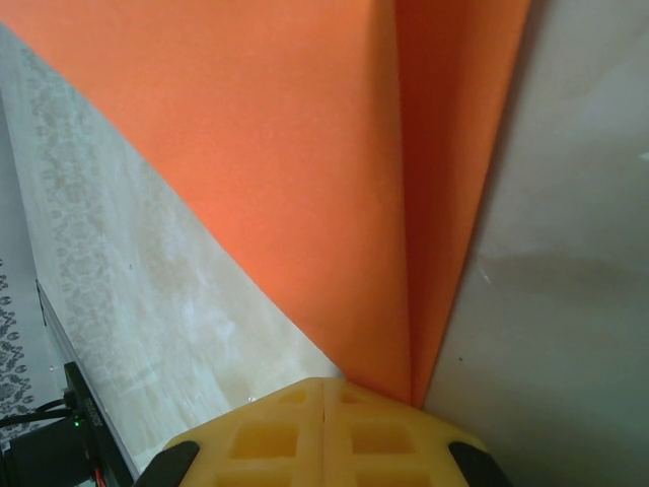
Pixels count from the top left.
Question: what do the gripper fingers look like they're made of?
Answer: Molded plastic or rubber

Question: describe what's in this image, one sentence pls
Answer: A yellow gripper is closed at the tip of a folded orange sheet above a glossy, pale marbled surface, with a black device and cables at the lower left.

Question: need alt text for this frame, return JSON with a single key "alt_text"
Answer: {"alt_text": "Wrist camera view of a yellow gripper at the pointed end of a folded orange sheet over a shiny cream-colored surface"}

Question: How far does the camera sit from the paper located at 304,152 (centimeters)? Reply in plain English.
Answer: Along the camera's viewing axis, the paper located at 304,152 is 8.2 centimetres out.

